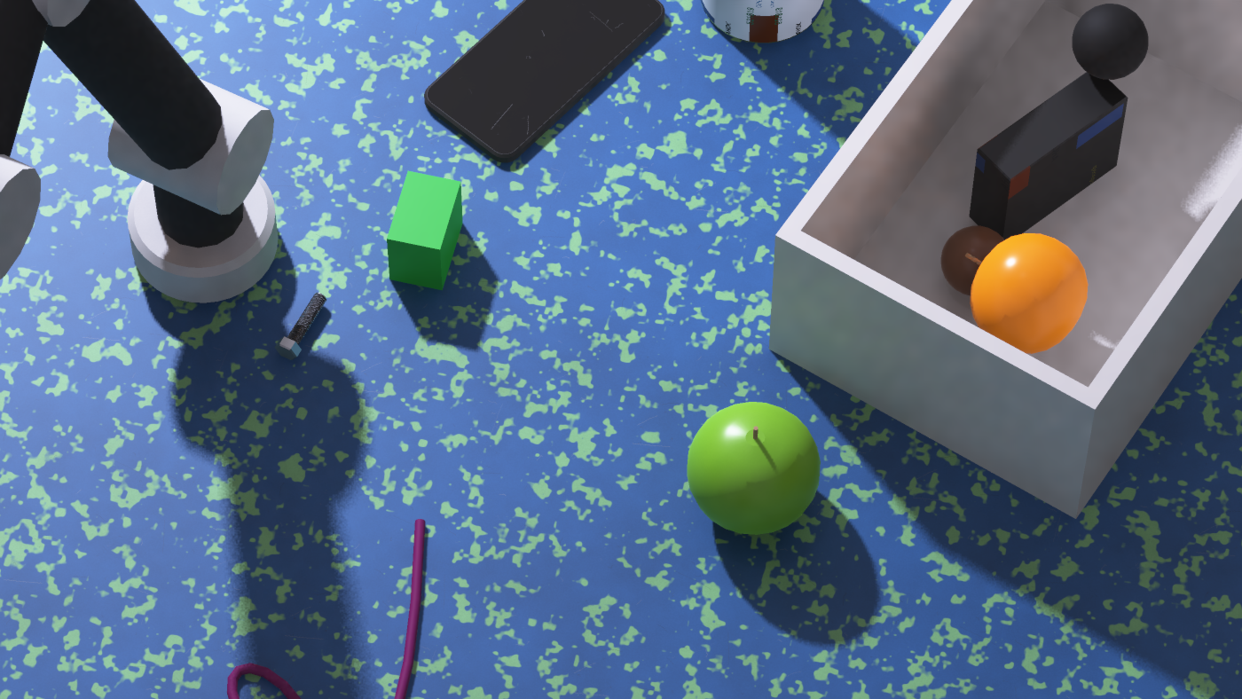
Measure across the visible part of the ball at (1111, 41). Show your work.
Real size ≈ 4.2 cm
Endpoints: (1072, 41), (1147, 41)
Size in pixels = 1147 − 1072 = 75 px
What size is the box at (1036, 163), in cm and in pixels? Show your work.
Real size ≈ 11.0 cm
Endpoints: (970, 212), (1127, 99)
Size in pixels = √((1127 − 970)² + (212 − 99)²) = 193 px
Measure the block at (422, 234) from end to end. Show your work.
Real size ≈ 6.3 cm
Endpoints: (408, 283), (440, 177)
Size in pixels = √((440 − 408)² + (283 − 177)²) = 111 px
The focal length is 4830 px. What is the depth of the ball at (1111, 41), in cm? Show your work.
Depth = focal length × real size ÷ size in pixels = 4830 × 4.2 ÷ 75 = 270.5 cm
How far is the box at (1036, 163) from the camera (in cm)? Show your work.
Depth = focal length × real size ÷ size in pixels = 4830 × 11.0 ÷ 193 = 275.3 cm
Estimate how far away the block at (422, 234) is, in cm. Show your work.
Depth = focal length × real size ÷ size in pixels = 4830 × 6.3 ÷ 111 = 274.1 cm
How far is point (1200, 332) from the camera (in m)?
2.716
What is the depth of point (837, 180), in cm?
263.5
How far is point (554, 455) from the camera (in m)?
2.684
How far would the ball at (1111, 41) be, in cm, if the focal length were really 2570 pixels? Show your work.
Depth = focal length × real size ÷ size in pixels = 2570 × 4.2 ÷ 75 = 143.9 cm
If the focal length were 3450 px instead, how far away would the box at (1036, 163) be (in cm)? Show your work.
Depth = focal length × real size ÷ size in pixels = 3450 × 11.0 ÷ 193 = 196.6 cm
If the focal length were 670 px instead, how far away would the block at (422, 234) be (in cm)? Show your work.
Depth = focal length × real size ÷ size in pixels = 670 × 6.3 ÷ 111 = 38.0 cm
